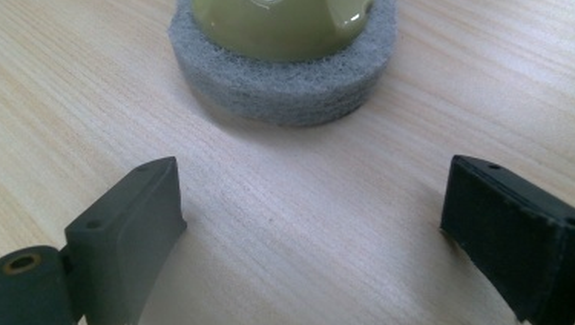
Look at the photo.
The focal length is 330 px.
[request] Please tell me the depth of the scrubbing sponge at (x=287, y=78) as seen from the camera. (in inches)
[reply] Approximately 4.1 inches
[request] The surface at (x=526, y=74) vs the surface at (x=316, y=236), which is nearer the lens?
[reply] The surface at (x=316, y=236)
[request] depth from camera for the surface at (x=203, y=112)
(in inches)
[reply] Approximately 4.9 inches
[request] what depth is the surface at (x=503, y=92) at
(in inches)
[reply] Approximately 5.1 inches
[request] Camera distance of the surface at (x=420, y=103) in inches?
[reply] Approximately 5.0 inches
